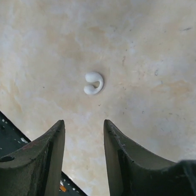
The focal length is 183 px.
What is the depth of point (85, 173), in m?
0.24
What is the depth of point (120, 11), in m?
0.21
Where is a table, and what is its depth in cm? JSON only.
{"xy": [185, 46], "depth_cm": 18.9}
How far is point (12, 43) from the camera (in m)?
0.27
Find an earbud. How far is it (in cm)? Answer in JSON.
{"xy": [101, 83], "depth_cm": 22.0}
